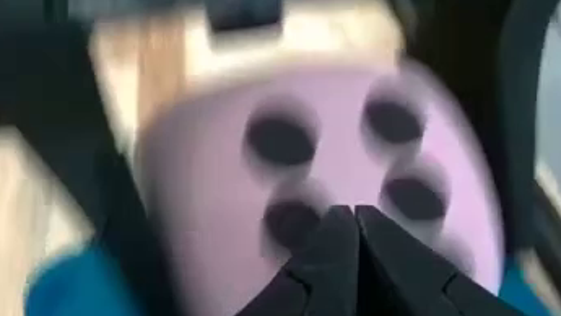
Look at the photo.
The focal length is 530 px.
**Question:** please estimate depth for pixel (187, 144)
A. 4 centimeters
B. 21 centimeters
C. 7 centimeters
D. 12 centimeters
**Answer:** D.

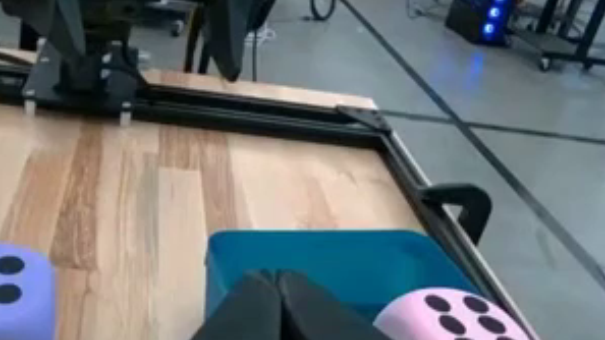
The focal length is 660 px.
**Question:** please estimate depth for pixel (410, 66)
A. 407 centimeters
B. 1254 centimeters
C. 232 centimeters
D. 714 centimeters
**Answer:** A.

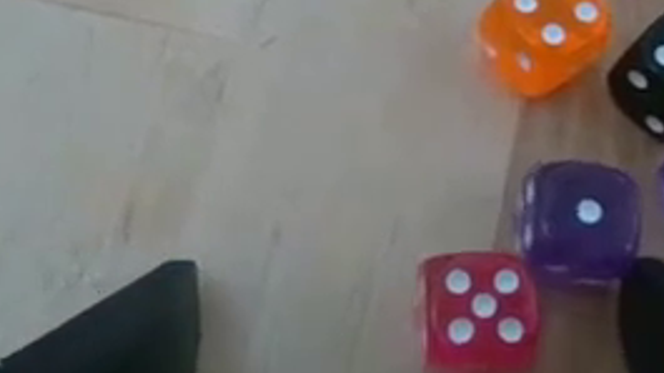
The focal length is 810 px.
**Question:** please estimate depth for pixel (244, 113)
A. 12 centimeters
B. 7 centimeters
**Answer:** A.

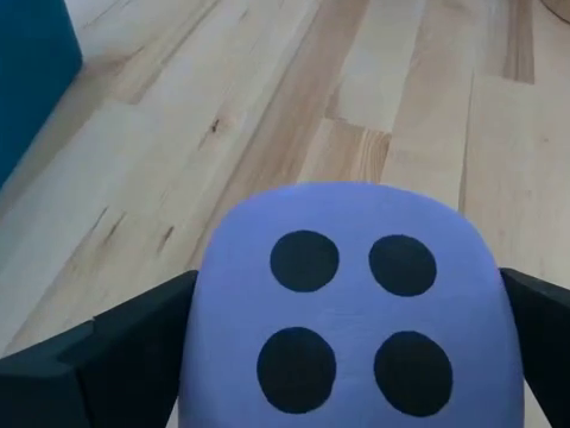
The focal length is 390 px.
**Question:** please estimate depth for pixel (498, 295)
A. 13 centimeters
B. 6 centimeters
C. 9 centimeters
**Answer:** C.

